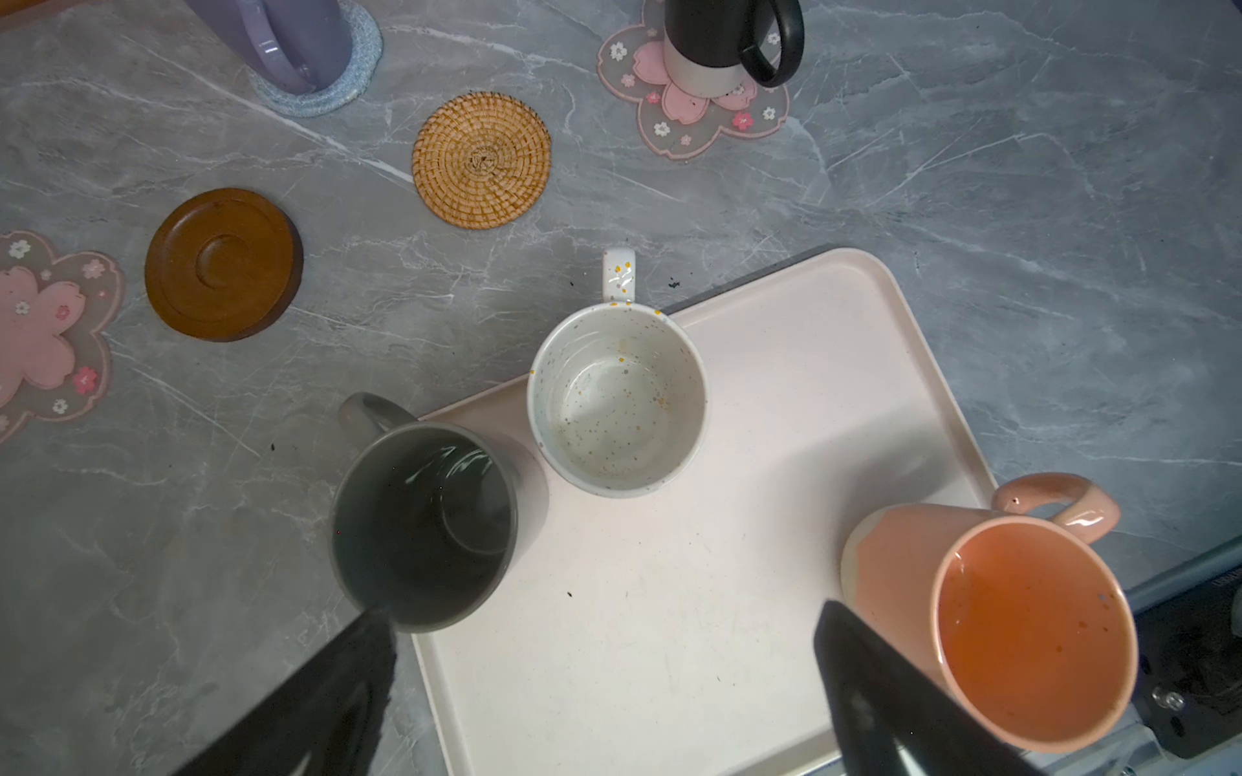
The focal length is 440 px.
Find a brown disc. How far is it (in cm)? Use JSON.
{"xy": [224, 264], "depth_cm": 32.3}
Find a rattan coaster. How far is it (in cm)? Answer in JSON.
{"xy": [480, 160], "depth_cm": 33.4}
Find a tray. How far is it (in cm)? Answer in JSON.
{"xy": [671, 639], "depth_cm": 27.9}
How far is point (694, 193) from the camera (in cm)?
33.2
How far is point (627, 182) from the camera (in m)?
0.335
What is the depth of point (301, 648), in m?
0.285
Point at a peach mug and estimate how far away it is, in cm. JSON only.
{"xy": [1029, 631], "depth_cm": 22.7}
